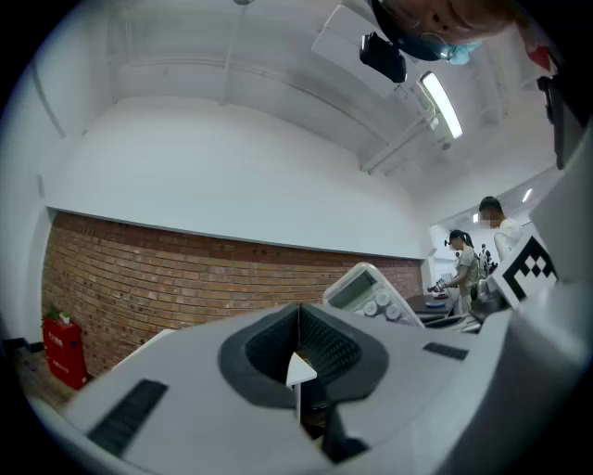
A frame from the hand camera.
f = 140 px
Estimate depth: the point at (247, 336).
[A] 0.041m
[B] 0.061m
Answer: B
How far away does the point at (260, 170) sit from the point where this was shot?
[A] 2.977m
[B] 1.122m
[C] 1.828m
Answer: B
Between the point at (337, 163) and the point at (182, 169), how far is it?
[A] 5.411m
[B] 3.014m
[C] 9.714m
[D] 1.679m
Answer: D
Looking at this photo, what's the depth of the point at (337, 163)?
[A] 3.610m
[B] 2.446m
[C] 1.657m
Answer: C
Would the point at (182, 169) be more than 0.4m from the camera in this shot?
[A] Yes
[B] No
Answer: A
Hey, which is nearer the camera, the point at (323, 157) or the point at (201, 187)?
[A] the point at (323, 157)
[B] the point at (201, 187)
Answer: B
Estimate the camera's range to the point at (230, 155).
[A] 1.030m
[B] 0.575m
[C] 1.844m
Answer: A
